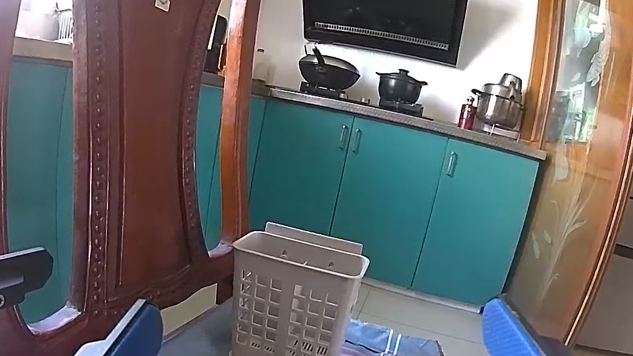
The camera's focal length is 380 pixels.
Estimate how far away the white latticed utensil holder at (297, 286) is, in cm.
41.8
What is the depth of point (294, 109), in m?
1.71
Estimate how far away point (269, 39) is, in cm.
220.4
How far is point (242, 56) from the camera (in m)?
0.52
